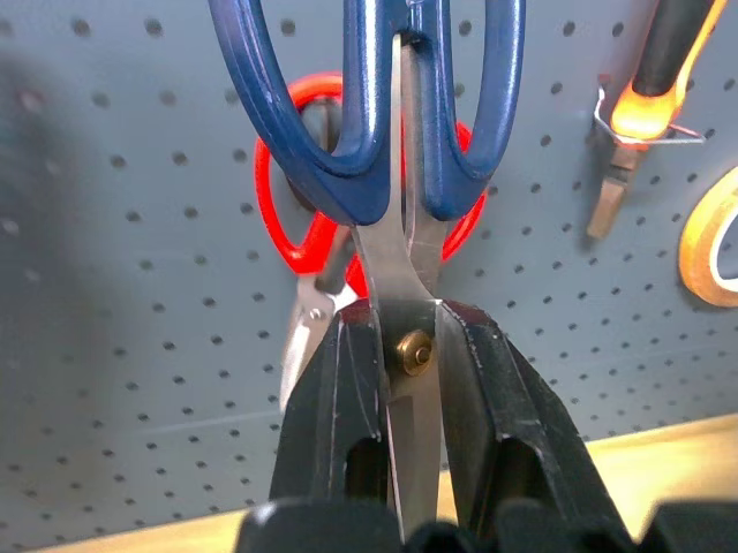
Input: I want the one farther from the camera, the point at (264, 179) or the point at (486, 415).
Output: The point at (264, 179).
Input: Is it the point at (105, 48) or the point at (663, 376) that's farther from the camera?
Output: The point at (663, 376).
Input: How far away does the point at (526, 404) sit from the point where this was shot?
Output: About 70 millimeters.
